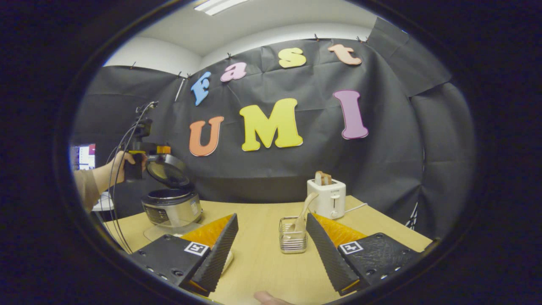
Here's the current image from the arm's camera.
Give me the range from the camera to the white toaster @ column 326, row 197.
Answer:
About 45.8 cm.
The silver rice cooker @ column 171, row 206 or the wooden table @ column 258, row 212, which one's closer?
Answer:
The silver rice cooker is nearer the lens.
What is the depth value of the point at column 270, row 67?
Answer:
The camera is 76.5 cm from the point at column 270, row 67.
